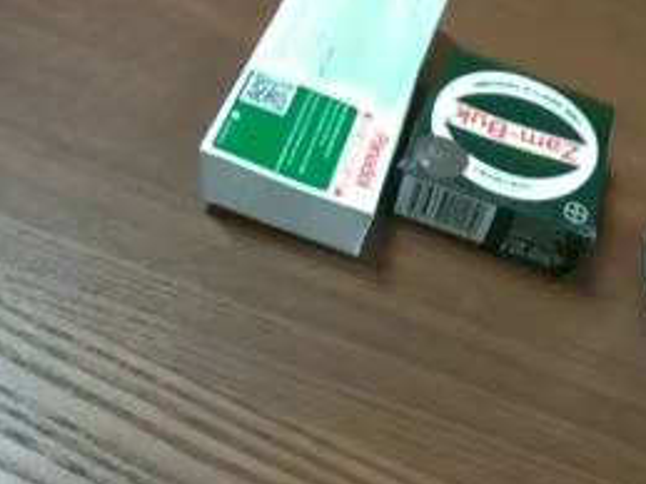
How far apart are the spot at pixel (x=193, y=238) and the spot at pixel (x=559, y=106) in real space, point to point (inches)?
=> 5
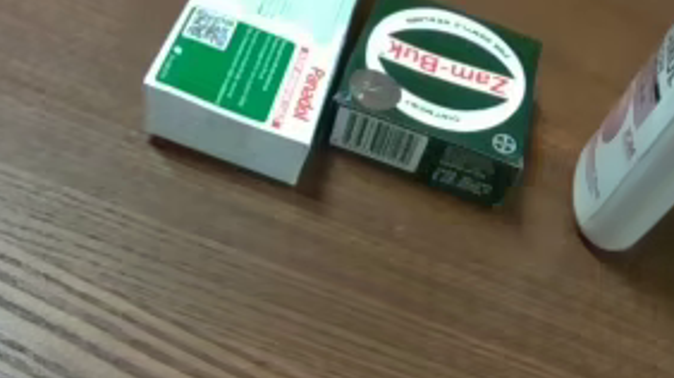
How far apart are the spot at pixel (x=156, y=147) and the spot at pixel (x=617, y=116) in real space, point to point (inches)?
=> 6
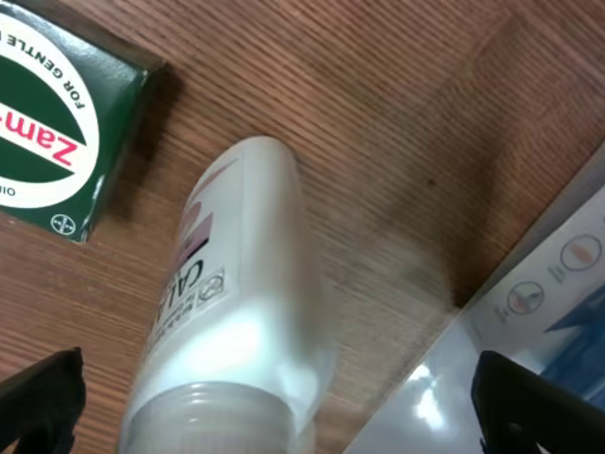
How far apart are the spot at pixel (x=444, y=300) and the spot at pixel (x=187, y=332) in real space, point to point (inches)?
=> 6
